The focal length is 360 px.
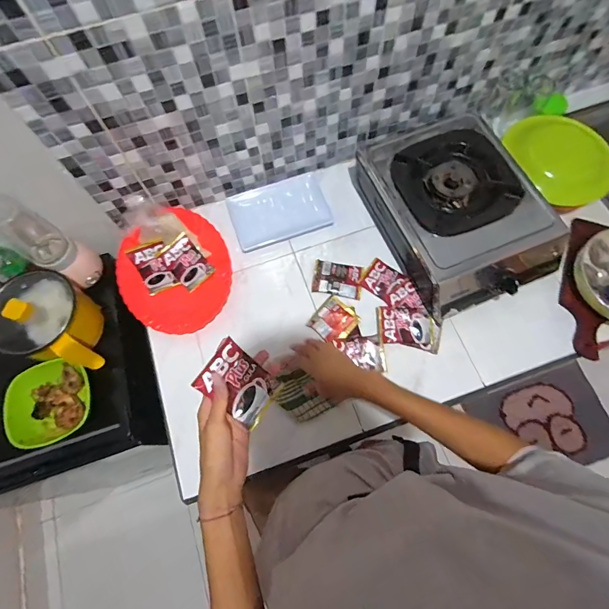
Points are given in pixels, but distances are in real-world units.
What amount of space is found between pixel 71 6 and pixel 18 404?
65.1cm

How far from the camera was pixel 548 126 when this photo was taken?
0.767 meters

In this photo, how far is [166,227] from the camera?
733mm

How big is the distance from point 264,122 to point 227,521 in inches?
25.87

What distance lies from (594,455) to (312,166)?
56.78 inches

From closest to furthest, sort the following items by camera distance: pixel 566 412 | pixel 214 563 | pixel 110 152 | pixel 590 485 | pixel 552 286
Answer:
pixel 590 485 → pixel 214 563 → pixel 110 152 → pixel 552 286 → pixel 566 412

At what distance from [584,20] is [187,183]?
2.822ft

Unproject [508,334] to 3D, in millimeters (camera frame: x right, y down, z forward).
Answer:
(440, 64, 783)

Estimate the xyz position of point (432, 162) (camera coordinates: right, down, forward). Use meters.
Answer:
(0.255, -0.282, 0.722)

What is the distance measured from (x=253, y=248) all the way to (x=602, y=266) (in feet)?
2.296

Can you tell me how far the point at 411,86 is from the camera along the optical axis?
2.416 ft

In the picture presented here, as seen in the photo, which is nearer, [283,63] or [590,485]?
[590,485]

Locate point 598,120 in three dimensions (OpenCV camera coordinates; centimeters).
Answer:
(82.5, -51.9, 102.2)

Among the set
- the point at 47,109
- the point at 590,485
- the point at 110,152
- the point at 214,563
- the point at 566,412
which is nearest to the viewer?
the point at 590,485

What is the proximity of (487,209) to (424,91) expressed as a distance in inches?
11.51

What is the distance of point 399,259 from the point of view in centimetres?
75.3

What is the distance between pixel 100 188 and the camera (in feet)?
2.281

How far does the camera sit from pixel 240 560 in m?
0.400

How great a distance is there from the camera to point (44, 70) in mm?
499

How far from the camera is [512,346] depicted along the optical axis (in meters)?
0.779

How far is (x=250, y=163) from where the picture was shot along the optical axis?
2.548 feet

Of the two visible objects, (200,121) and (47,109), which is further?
(200,121)
